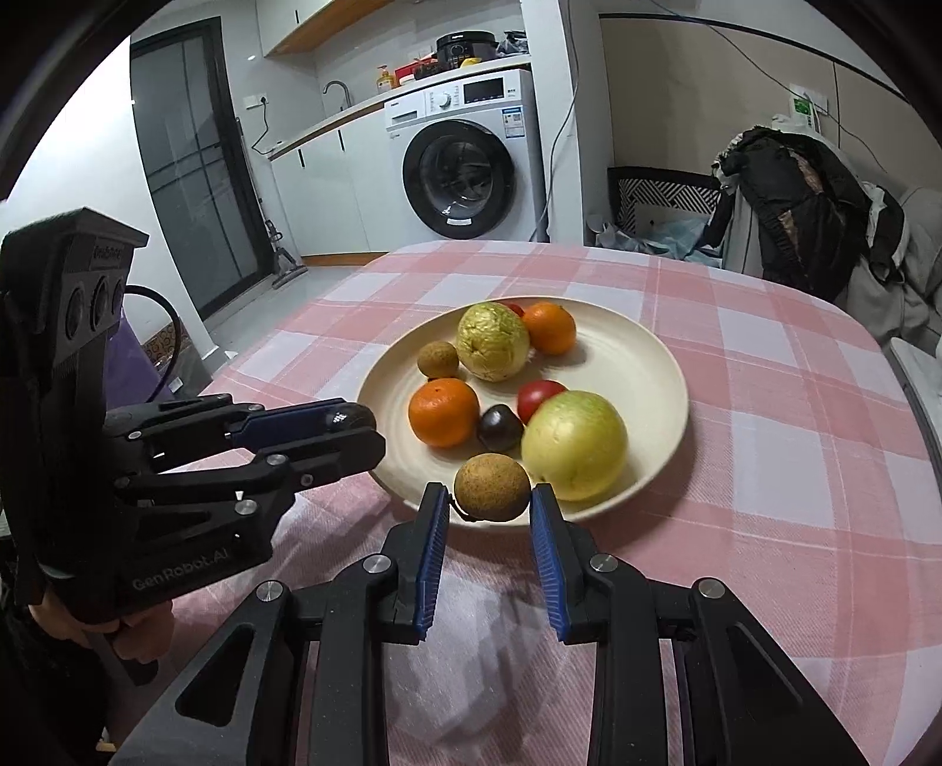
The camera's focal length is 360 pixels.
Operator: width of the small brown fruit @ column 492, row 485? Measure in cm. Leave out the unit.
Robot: 2.5
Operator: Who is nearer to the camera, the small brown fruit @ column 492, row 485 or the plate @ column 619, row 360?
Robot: small brown fruit
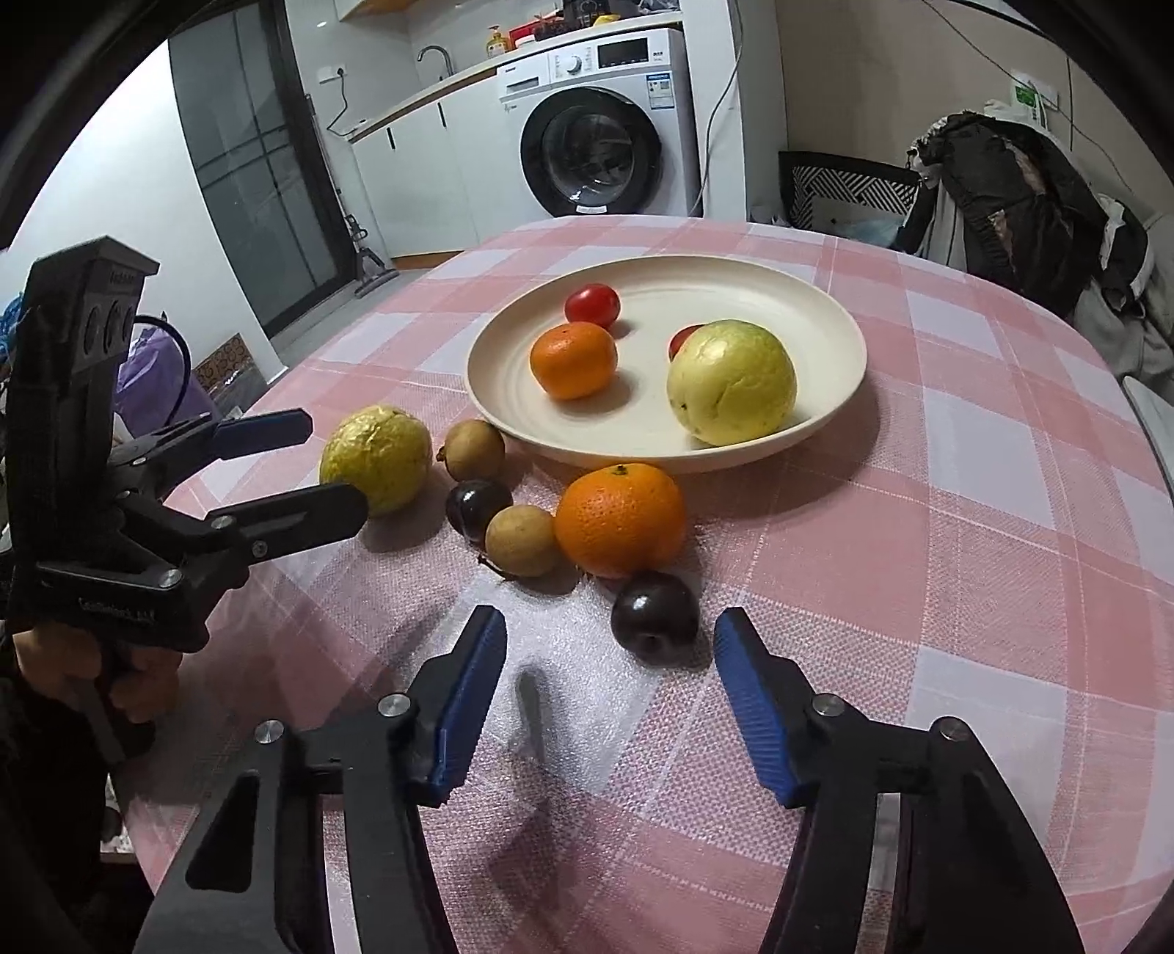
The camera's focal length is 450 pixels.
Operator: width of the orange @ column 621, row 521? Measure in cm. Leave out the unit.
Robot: 3.9
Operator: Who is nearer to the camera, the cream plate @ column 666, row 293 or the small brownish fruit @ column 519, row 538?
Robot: small brownish fruit
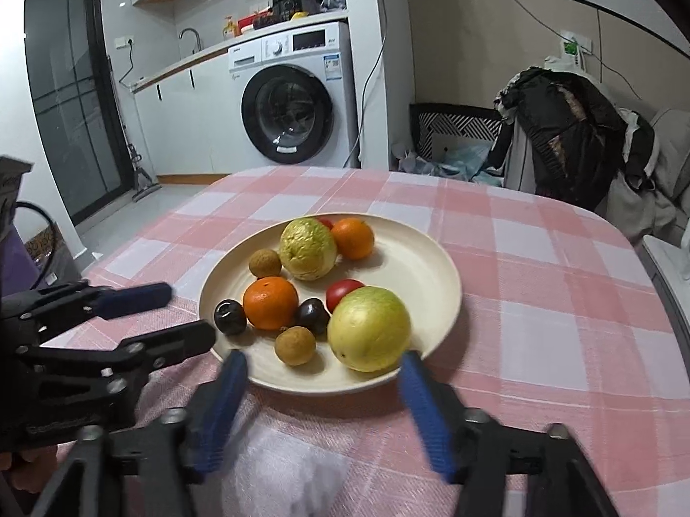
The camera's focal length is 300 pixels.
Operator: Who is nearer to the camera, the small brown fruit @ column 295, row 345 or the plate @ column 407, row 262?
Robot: small brown fruit
